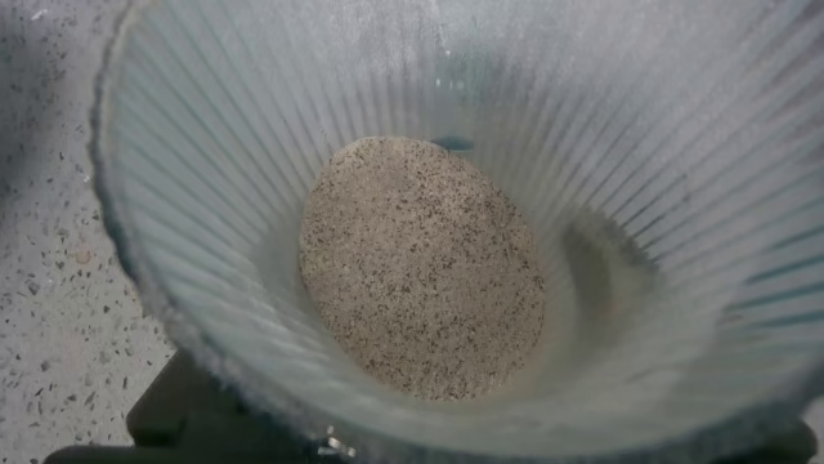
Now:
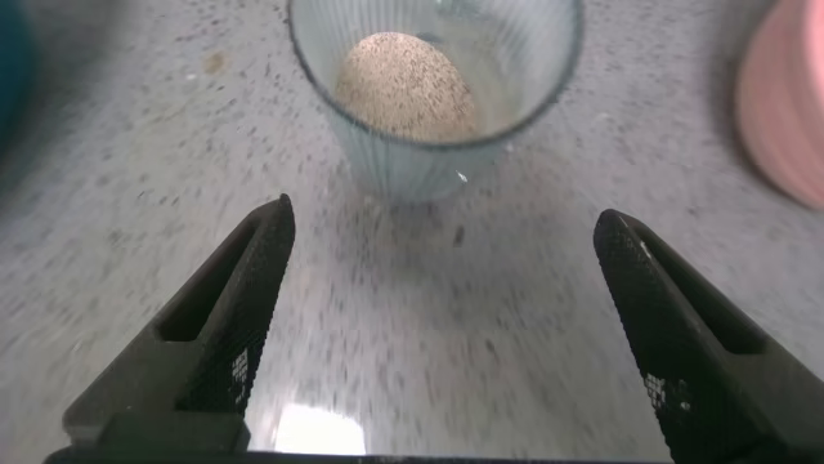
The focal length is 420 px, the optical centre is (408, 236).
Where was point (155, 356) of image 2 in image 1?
on the gripper
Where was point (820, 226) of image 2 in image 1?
out of view
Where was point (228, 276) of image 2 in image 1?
on the gripper
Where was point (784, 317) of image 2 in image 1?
out of view
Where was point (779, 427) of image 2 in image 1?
on the gripper
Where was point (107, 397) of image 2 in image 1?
on the gripper
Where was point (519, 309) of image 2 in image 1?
out of view
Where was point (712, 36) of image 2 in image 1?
out of view
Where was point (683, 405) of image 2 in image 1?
on the gripper
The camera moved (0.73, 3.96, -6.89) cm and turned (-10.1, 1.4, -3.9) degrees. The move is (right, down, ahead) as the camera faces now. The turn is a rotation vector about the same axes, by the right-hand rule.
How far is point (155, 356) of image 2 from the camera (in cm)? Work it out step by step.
Match in image 1: it moves with the camera, so can't triangulate
Depth by eye ≈ 6.9 cm
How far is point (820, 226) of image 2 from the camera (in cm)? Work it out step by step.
Match in image 1: out of view, so can't triangulate
Depth by eye ≈ 23.2 cm
